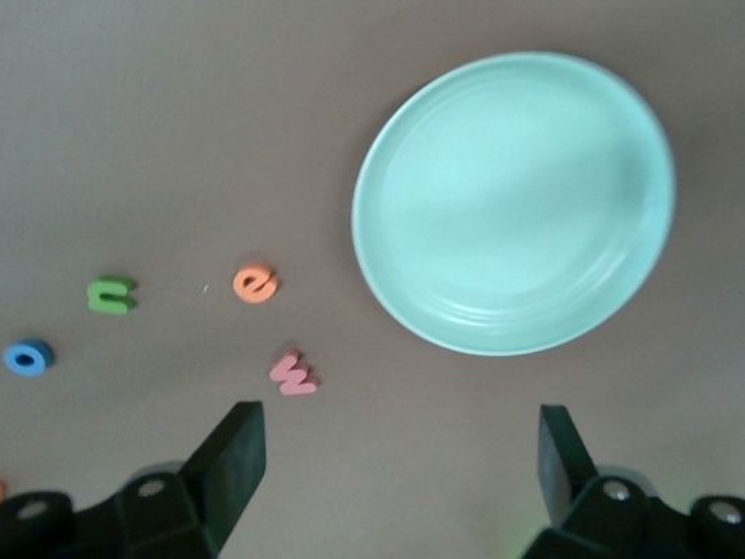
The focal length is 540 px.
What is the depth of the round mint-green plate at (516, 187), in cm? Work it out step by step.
Real size ≈ 19.8 cm
Opposite edges: (353, 204), (673, 204)
Size in pixels = 673 − 353 = 320 px
Depth = focal length × real size ÷ size in pixels = 540 × 19.8 ÷ 320 = 33.4 cm
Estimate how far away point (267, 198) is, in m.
0.336
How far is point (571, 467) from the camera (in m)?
0.118
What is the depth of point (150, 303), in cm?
35.8
